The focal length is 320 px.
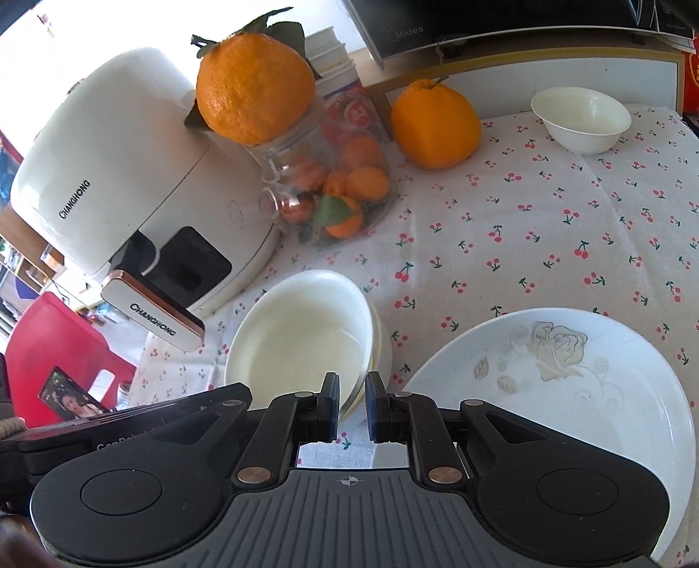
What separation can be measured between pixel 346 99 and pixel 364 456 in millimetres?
353

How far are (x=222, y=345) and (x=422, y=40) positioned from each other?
397 millimetres

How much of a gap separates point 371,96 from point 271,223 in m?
0.217

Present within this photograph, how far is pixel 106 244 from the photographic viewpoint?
0.814ft

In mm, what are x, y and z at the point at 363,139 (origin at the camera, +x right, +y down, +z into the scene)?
(12, -158, 292)

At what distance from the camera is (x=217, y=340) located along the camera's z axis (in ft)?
1.100

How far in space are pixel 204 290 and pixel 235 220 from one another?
0.084 meters

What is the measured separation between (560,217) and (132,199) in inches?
14.81

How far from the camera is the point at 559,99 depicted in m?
0.261

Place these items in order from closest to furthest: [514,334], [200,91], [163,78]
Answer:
[514,334]
[200,91]
[163,78]

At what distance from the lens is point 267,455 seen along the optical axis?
6.3 cm

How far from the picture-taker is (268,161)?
0.274 metres

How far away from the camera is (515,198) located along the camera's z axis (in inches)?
10.41

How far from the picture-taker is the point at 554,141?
0.918 ft

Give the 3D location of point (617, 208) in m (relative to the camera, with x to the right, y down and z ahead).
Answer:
(0.236, -0.082, 0.208)

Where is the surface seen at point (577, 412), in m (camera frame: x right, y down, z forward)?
(0.133, 0.065, 0.149)

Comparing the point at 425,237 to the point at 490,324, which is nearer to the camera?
the point at 490,324

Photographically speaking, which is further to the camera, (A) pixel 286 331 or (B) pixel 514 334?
(A) pixel 286 331

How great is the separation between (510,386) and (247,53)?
0.930 ft

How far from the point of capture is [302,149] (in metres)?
0.264

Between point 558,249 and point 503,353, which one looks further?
point 558,249

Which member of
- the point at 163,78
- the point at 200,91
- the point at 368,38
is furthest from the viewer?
the point at 368,38

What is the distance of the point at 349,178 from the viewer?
298 mm
